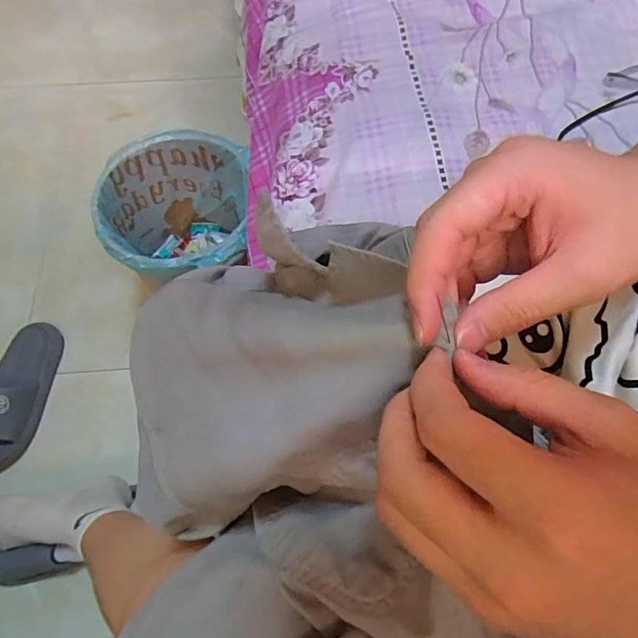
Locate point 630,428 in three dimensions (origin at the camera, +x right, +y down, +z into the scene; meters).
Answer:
(0.104, 0.037, 0.162)

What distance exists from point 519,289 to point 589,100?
528 mm

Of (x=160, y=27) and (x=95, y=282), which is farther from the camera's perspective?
(x=160, y=27)

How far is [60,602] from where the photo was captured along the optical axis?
2.414ft

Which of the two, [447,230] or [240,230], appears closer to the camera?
[447,230]

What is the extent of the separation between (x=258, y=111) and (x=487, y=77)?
0.307 metres

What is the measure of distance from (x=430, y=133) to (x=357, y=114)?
0.092 meters

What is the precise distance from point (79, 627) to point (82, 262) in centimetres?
65.2

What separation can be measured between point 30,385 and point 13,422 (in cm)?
6.5

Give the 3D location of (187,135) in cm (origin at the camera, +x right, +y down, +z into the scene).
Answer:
(-21.5, -30.1, 79.5)

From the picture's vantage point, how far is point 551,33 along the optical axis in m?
0.626

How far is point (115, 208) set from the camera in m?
0.784

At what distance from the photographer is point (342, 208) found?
52.5 cm

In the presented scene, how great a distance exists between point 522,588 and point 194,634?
0.796 feet

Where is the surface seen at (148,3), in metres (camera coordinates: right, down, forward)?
(-0.494, -0.917, 1.408)

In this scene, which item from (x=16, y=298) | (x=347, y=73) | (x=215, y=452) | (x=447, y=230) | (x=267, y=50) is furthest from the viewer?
(x=16, y=298)

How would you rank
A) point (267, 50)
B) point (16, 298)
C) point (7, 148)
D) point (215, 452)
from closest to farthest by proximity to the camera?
1. point (215, 452)
2. point (267, 50)
3. point (16, 298)
4. point (7, 148)

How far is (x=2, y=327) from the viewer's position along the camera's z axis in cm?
91.4

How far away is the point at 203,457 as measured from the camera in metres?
0.294

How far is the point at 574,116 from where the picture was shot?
0.567 metres

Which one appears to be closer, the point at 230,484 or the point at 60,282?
the point at 230,484

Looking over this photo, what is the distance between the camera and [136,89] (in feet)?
4.012

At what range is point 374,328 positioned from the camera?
0.206m
